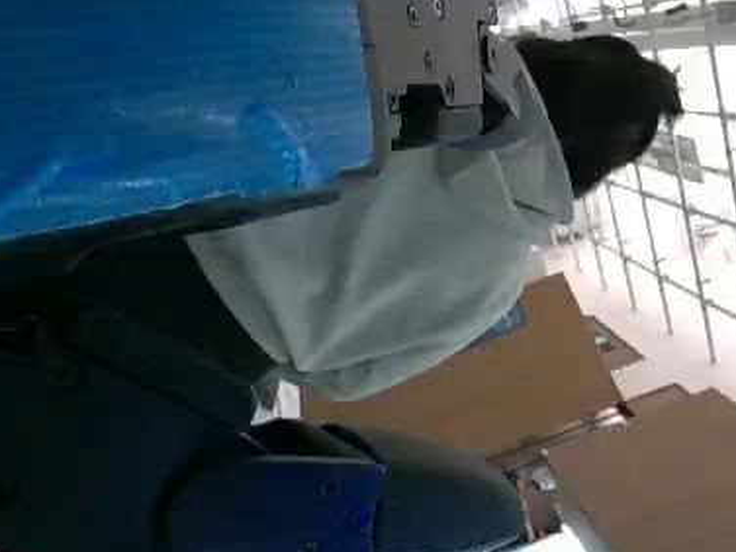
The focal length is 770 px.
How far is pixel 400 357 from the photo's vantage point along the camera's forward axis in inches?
33.71

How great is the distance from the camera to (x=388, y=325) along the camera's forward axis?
2.667 feet

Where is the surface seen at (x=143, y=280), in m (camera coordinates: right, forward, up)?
(-0.233, 0.806, -0.006)

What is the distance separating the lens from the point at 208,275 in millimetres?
798

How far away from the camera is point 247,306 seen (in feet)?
2.649

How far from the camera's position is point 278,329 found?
815 millimetres

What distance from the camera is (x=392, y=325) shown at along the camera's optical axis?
0.813 metres

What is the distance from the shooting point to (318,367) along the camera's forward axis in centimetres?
84.0

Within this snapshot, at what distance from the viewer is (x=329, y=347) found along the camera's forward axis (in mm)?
818

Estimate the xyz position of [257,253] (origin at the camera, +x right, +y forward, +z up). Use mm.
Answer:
(-111, 780, 22)

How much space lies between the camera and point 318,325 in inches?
31.94

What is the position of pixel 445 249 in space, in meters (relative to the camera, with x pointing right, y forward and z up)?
(0.078, 0.772, 0.026)
